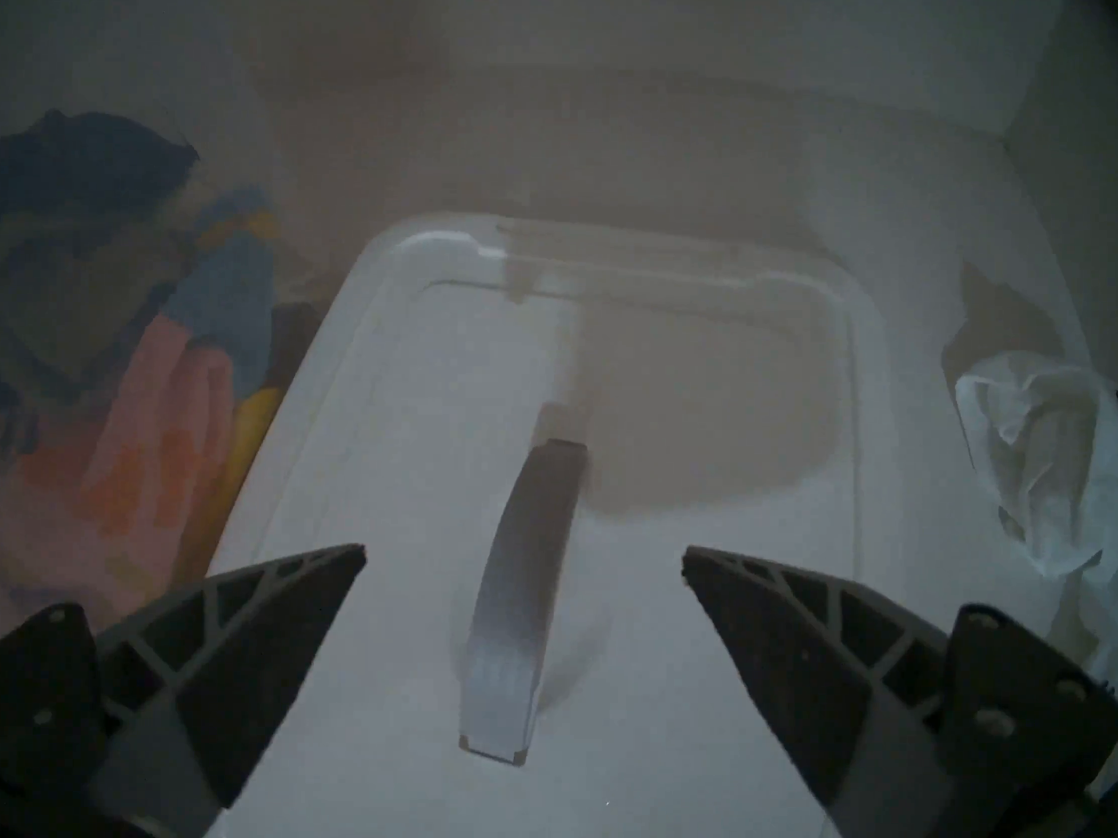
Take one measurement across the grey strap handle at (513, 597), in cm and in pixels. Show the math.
Real size ≈ 2.6 cm
Edges: (479, 590), (555, 606)
Size in pixels = √((555 - 479)² + (606 - 590)²) = 78 px
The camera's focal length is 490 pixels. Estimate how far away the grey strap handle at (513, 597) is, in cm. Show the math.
Depth = focal length · real size / size in pixels = 490 · 2.6 / 78 = 16.3 cm
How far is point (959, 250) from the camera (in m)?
0.263
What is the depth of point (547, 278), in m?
0.273
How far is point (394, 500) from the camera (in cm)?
22.5
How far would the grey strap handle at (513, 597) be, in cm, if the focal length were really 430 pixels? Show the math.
Depth = focal length · real size / size in pixels = 430 · 2.6 / 78 = 14.3 cm
